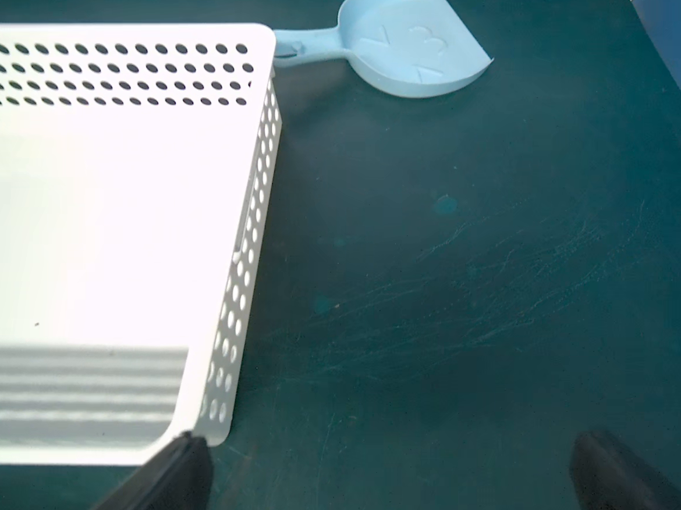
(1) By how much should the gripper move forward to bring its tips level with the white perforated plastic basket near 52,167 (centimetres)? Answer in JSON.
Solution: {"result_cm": 24.9}
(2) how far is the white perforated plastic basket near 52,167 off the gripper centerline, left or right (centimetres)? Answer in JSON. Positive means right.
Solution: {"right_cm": -27.6}
